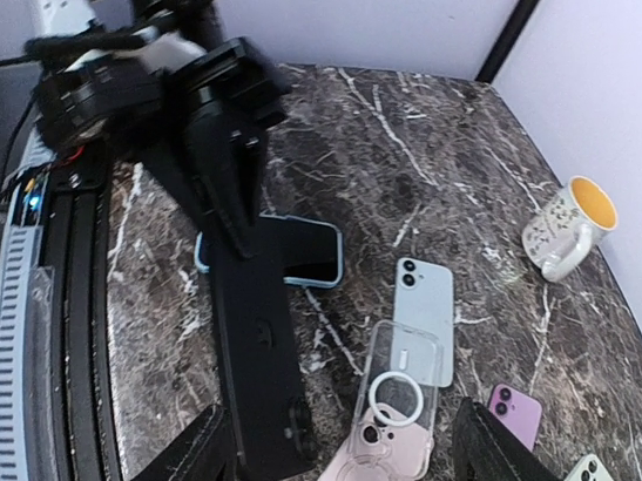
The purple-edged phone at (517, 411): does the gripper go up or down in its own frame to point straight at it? down
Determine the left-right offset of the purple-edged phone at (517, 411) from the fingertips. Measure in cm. 18.7 centimetres right
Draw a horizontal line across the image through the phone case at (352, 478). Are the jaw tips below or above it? above
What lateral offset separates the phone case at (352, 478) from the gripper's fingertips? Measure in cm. 0.7 centimetres right
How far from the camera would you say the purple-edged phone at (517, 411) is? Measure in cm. 37.6 centimetres
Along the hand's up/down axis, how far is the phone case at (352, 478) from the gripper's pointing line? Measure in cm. 24.1 centimetres down
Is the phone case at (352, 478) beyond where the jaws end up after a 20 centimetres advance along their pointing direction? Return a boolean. false
